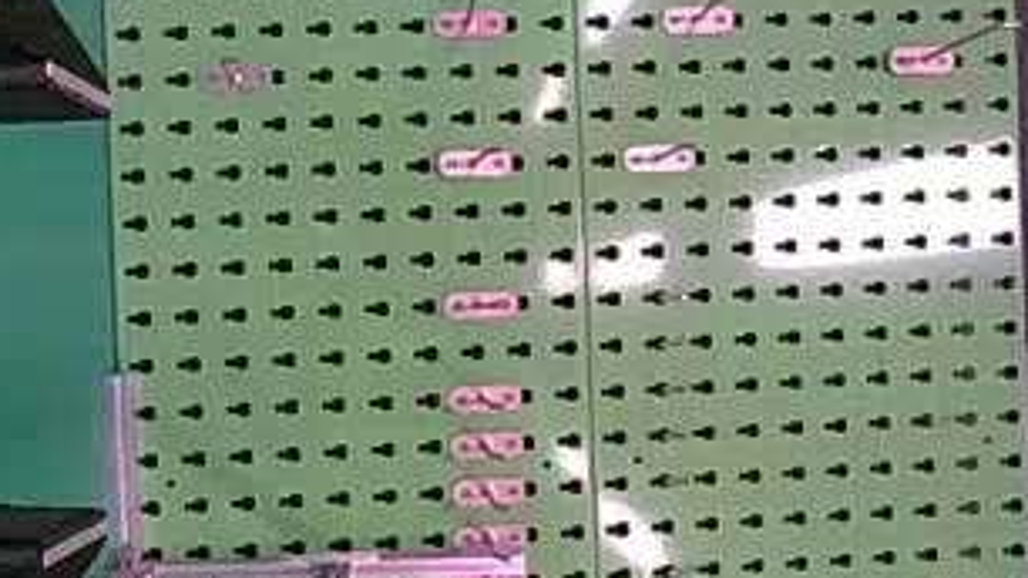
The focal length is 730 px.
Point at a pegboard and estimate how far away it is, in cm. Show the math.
Location: (404, 236)
Edges: (122, 305), (1019, 305)
Span in the image = 1019 - 122 = 897 px
Physical span ≈ 98.4 cm
Distance = focal length × physical span / span in the image = 730 × 98.4 / 897 = 80.1 cm
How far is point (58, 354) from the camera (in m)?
0.63
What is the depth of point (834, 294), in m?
0.80
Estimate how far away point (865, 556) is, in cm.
79.7
